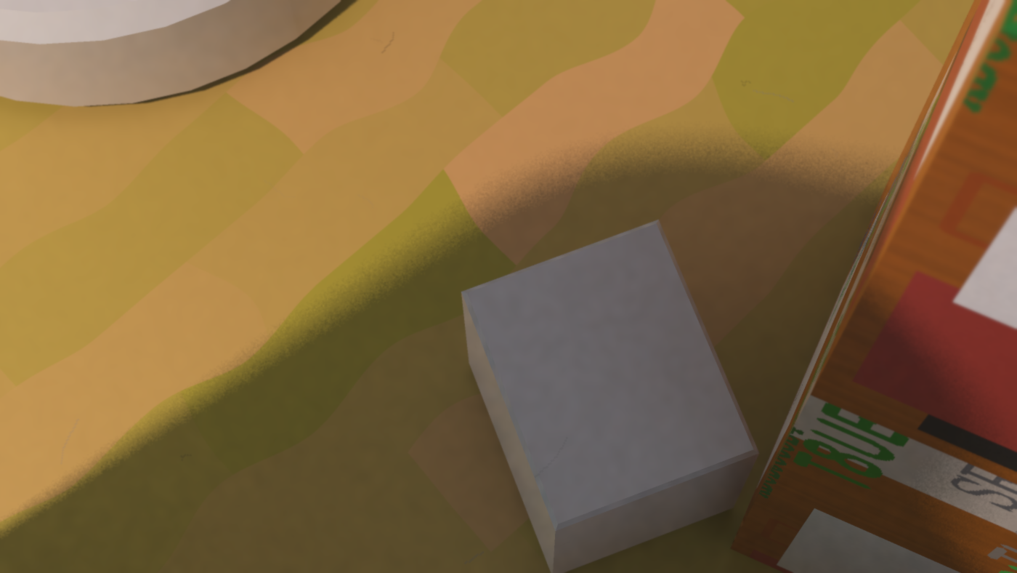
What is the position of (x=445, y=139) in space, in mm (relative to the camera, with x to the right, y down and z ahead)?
(-12, -27, 367)

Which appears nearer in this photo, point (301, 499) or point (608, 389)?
point (608, 389)

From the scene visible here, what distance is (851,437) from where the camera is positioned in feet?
0.828

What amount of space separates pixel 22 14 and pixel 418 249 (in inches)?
3.17

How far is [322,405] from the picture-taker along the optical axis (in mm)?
351

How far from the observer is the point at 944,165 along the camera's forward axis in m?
0.169

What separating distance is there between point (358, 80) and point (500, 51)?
2.7 cm

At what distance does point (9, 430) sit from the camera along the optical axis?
351 millimetres

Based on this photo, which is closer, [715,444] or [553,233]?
[715,444]

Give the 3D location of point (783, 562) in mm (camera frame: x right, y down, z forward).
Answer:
(46, 46, 333)

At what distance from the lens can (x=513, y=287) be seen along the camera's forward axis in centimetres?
31.3

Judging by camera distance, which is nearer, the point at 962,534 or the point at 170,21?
the point at 962,534

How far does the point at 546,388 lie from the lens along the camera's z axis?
0.308 meters

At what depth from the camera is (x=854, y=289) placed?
0.252 meters

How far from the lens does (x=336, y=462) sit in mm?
348

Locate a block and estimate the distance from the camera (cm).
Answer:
[606,397], 30.7 cm

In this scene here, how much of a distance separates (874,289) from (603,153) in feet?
0.544

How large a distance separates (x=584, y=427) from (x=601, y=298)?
0.069 feet
